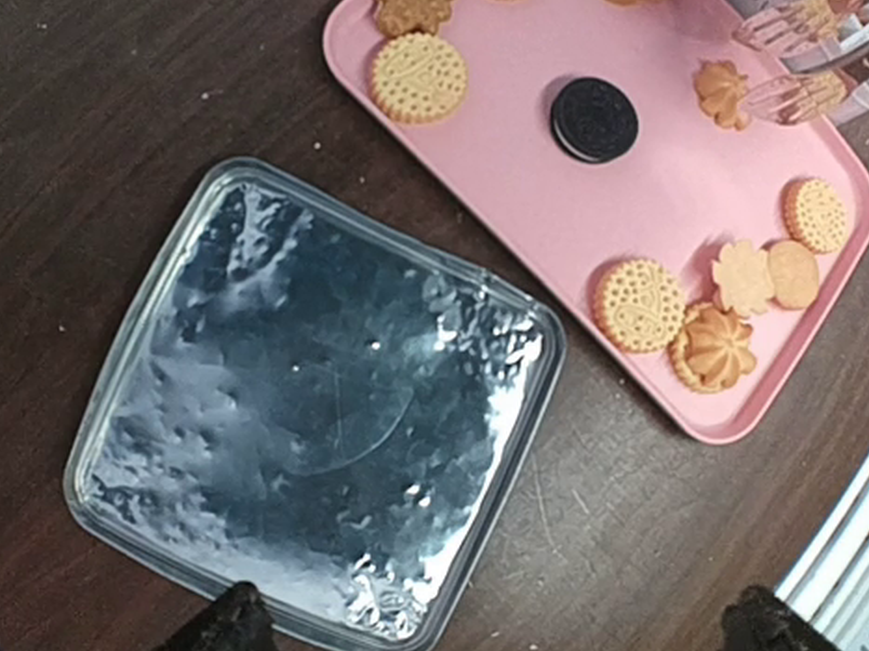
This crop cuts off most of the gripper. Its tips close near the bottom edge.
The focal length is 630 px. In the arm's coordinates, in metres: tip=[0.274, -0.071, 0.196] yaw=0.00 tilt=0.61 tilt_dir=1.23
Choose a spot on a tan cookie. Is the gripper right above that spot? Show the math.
Tan cookie: pixel (421, 73)
Spot straight below the gripper: (403, 477)
Offset right in the image ~ 0.002 m
Offset up in the image ~ 0.189 m
Image right, in the arm's axes = (cos(yaw), sin(yaw)) = (cos(0.00), sin(0.00)) = (1.000, 0.000)
Image up, in the arm's axes = (-sin(yaw), cos(yaw)) = (0.000, 1.000)
Move = offset right * image right + offset up * image up = 0.002 * (1.000, 0.000) + 0.189 * (0.000, 1.000) = (0.002, 0.189) m
New position = tip + move = (0.274, -0.071) + (0.002, 0.189) = (0.276, 0.118) m
Length of the move = sqrt(0.002**2 + 0.189**2) = 0.189 m
Lined up (within 0.02 m)? 0.189 >= 0.02, so no
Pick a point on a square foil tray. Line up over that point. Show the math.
Square foil tray: pixel (320, 395)
Spot straight below the gripper: (403, 477)
Offset right in the image ~ -0.037 m
Offset up in the image ~ 0.037 m
Image right, in the arm's axes = (cos(yaw), sin(yaw)) = (cos(0.00), sin(0.00)) = (1.000, 0.000)
Image up, in the arm's axes = (-sin(yaw), cos(yaw)) = (0.000, 1.000)
Move = offset right * image right + offset up * image up = -0.037 * (1.000, 0.000) + 0.037 * (0.000, 1.000) = (-0.037, 0.037) m
New position = tip + move = (0.274, -0.071) + (-0.037, 0.037) = (0.237, -0.034) m
Length of the move = sqrt((-0.037)**2 + 0.037**2) = 0.052 m
Lined up before moving (within 0.02 m)? 0.052 >= 0.02, so no
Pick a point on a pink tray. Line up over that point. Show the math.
Pink tray: pixel (696, 185)
Spot straight below the gripper: (403, 477)
Offset right in the image ~ 0.157 m
Offset up in the image ~ 0.152 m
Image right, in the arm's axes = (cos(yaw), sin(yaw)) = (cos(0.00), sin(0.00)) = (1.000, 0.000)
Image up, in the arm's axes = (-sin(yaw), cos(yaw)) = (0.000, 1.000)
Move = offset right * image right + offset up * image up = 0.157 * (1.000, 0.000) + 0.152 * (0.000, 1.000) = (0.157, 0.152) m
New position = tip + move = (0.274, -0.071) + (0.157, 0.152) = (0.431, 0.081) m
Length of the move = sqrt(0.157**2 + 0.152**2) = 0.219 m
Lined up before moving (within 0.02 m)? 0.219 >= 0.02, so no
